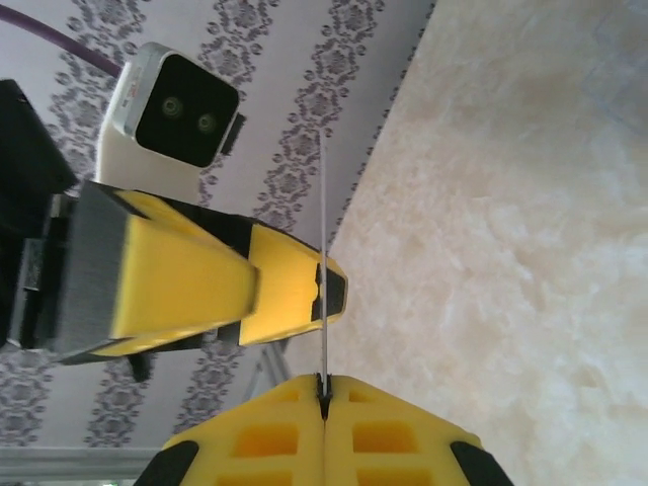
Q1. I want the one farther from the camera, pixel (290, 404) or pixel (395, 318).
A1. Pixel (395, 318).

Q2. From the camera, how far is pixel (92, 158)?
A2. 474mm.

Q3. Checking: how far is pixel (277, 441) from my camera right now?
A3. 71mm.

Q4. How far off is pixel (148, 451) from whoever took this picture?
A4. 674mm.

